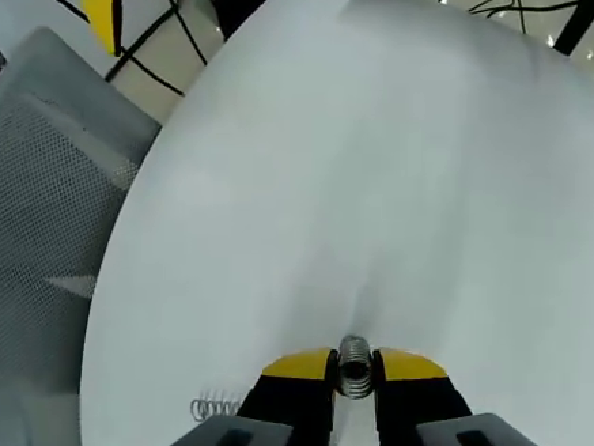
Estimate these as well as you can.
Could you check which is nearer to the camera, the spring at column 355, row 370 or the spot at pixel column 496, row 87?
the spring at column 355, row 370
For this image, determine the depth of the spot at pixel column 347, row 239. Use inches.
7.1 inches
Report the depth value at the spot at pixel column 350, row 97. Use inches.
8.5 inches
Is the spot at pixel column 322, row 155 further back in the scene than the spot at pixel column 466, row 210?
yes
Given 9.8 inches, is the spot at pixel column 182, row 409 nearer the camera than that?
yes
Estimate how far from the lens the spot at pixel column 543, row 177 is. Use inches.
6.6 inches
